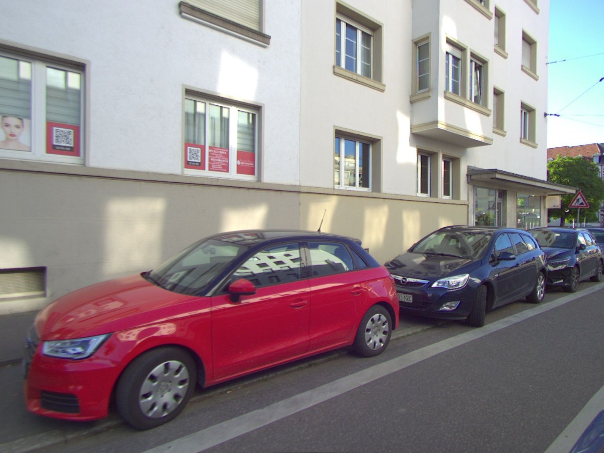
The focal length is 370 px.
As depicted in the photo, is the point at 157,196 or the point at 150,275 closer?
the point at 150,275

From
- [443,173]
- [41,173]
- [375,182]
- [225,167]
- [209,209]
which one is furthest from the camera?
[443,173]

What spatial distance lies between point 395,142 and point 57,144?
27.6ft

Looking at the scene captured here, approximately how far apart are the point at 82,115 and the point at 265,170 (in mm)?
3500

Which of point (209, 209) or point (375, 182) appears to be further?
point (375, 182)

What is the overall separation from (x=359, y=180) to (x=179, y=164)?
7361 millimetres

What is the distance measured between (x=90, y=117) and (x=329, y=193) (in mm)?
5346

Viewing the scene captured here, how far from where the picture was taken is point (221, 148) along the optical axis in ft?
25.8

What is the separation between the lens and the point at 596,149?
76702mm

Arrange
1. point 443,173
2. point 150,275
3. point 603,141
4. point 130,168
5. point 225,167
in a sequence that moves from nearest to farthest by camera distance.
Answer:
point 150,275 < point 130,168 < point 225,167 < point 443,173 < point 603,141

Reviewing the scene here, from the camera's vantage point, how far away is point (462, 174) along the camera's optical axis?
13.6 metres

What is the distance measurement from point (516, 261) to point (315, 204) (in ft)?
14.7

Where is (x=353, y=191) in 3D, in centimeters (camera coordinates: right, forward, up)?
(139, 991, 89)

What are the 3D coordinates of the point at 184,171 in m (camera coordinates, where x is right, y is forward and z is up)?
(-2.24, 7.19, 1.01)

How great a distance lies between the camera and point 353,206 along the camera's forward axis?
1000 cm

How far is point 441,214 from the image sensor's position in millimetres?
12659

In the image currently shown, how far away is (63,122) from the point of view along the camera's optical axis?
20.9 ft

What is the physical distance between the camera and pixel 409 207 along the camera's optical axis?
11529 mm

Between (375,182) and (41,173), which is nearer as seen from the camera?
(41,173)

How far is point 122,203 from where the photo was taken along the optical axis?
647 cm

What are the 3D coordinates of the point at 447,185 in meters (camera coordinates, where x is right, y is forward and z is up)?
(5.50, 14.01, 1.51)

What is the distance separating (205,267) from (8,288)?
13.5 feet

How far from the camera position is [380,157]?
10.8 m
